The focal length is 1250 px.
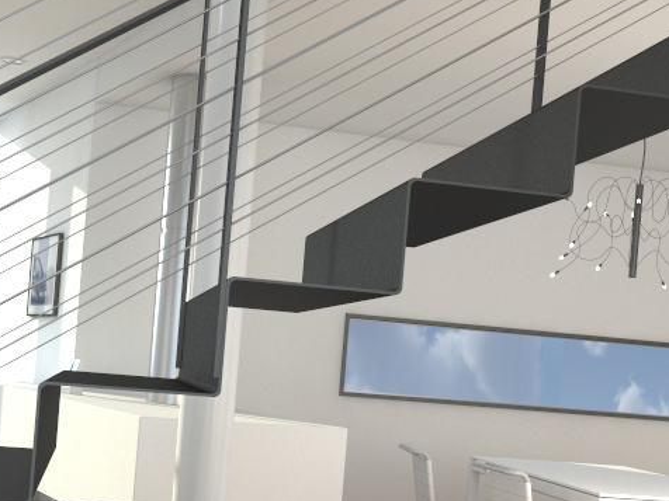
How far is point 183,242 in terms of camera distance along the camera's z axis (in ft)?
16.8

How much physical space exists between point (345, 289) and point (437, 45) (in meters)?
2.79

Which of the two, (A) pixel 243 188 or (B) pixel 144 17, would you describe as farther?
(A) pixel 243 188

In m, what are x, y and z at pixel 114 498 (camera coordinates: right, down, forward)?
(-0.73, 0.82, 4.09)

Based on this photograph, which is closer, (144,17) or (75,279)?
(144,17)

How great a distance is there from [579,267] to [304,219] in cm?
144

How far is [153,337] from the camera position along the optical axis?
16.9 ft

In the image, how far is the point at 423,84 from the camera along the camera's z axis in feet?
16.5

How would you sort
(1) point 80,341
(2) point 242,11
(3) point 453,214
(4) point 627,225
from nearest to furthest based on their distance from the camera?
(2) point 242,11, (3) point 453,214, (1) point 80,341, (4) point 627,225

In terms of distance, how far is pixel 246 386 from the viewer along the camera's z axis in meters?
6.00

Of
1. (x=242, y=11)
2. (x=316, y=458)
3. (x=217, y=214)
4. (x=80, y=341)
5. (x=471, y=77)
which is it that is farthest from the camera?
(x=80, y=341)

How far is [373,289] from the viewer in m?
1.78

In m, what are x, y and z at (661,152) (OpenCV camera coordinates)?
(1.55, -0.46, 5.97)

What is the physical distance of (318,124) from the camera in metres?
6.02

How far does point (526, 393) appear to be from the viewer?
635cm

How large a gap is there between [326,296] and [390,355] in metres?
4.28

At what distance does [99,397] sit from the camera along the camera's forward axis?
5181mm

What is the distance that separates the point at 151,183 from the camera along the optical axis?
5991 mm

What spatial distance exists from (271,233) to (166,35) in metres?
1.32

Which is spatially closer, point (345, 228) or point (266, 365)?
point (345, 228)

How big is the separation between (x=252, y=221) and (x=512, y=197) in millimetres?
4234

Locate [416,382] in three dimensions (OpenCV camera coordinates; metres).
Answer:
(0.41, 0.67, 6.24)

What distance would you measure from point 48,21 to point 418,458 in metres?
2.41
